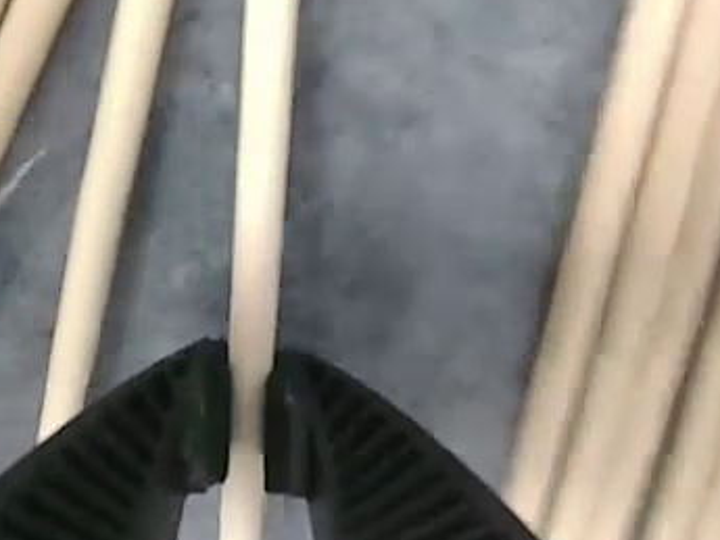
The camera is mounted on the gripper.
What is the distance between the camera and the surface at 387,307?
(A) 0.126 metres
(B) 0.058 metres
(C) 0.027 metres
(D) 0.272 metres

A

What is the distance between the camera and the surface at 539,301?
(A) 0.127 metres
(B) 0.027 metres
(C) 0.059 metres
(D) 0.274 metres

A

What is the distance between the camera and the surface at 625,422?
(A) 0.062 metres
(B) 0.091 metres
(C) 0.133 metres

C

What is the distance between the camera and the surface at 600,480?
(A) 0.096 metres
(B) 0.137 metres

B

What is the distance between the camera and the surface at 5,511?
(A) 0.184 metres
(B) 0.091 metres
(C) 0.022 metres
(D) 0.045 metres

B

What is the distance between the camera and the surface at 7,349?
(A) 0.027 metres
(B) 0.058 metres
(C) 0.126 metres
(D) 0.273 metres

C

